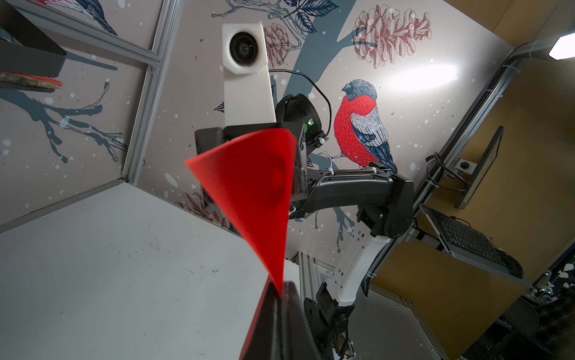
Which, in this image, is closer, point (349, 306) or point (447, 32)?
point (349, 306)

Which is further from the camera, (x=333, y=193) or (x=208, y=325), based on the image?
(x=208, y=325)

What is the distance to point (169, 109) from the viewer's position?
730 millimetres

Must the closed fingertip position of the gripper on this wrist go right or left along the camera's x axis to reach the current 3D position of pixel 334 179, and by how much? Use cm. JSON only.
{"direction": "right", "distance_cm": 8.0}

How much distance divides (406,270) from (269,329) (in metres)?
1.051

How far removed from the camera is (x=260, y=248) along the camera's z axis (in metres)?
0.082

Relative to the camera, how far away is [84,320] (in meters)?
0.361

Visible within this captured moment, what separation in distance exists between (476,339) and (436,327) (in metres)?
0.216

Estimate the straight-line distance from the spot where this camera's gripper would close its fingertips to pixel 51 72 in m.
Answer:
0.430

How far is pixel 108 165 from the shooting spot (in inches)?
27.71

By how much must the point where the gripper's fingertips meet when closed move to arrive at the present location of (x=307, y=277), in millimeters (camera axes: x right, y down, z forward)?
(84, 297, 639)

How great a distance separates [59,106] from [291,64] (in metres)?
0.634

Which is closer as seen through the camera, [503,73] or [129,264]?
[129,264]

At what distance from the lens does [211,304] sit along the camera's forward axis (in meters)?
0.491

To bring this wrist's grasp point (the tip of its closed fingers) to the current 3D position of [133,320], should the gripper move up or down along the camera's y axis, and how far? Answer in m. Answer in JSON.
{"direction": "down", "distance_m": 0.215}

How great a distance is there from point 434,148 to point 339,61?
0.447 metres

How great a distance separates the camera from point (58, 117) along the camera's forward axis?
1.647 feet

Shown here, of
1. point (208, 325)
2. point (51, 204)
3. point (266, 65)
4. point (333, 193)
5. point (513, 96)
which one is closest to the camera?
point (266, 65)

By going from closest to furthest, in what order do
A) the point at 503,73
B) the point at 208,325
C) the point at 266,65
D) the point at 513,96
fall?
the point at 266,65 < the point at 208,325 < the point at 503,73 < the point at 513,96

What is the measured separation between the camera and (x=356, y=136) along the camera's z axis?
72.5 centimetres

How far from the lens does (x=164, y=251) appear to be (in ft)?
1.835

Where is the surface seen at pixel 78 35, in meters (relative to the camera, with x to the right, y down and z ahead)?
(-0.420, -0.268, 0.409)

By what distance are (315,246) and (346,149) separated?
15.85 inches

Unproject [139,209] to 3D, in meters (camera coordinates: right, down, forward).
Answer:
(-0.468, 0.102, 0.651)

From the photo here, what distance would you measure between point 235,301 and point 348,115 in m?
0.641

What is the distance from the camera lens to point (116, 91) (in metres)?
0.627

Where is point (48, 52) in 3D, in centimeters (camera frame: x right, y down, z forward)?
(-31.7, -15.6, 26.9)
